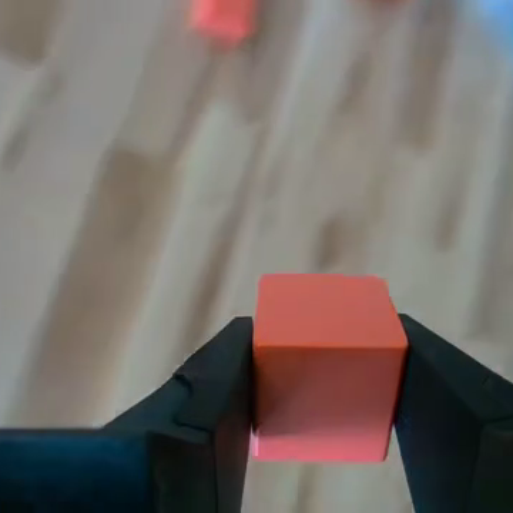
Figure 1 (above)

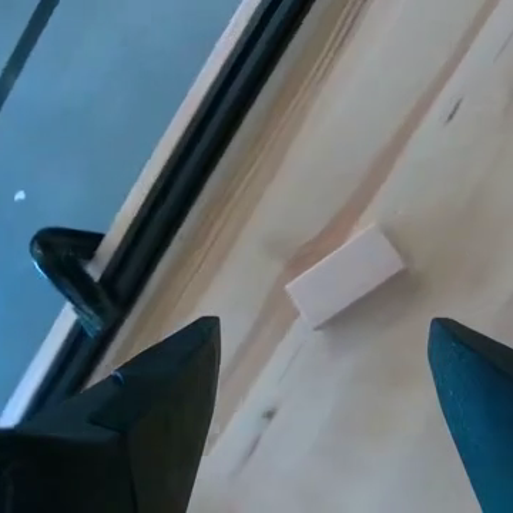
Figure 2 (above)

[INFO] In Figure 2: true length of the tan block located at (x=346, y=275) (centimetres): 6.2
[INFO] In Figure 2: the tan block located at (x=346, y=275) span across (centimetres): 2.9
